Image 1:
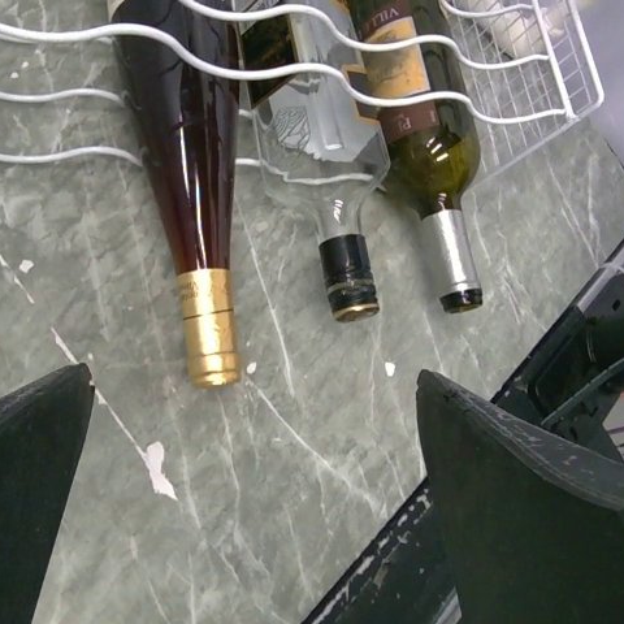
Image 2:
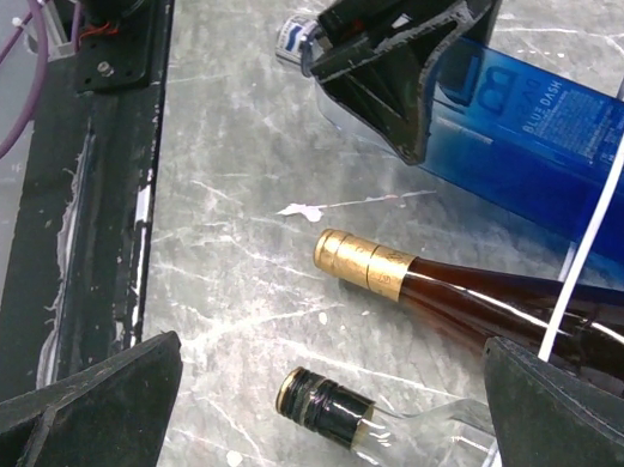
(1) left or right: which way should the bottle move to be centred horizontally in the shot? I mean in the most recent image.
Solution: Left.
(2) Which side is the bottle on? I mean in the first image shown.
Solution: Left.
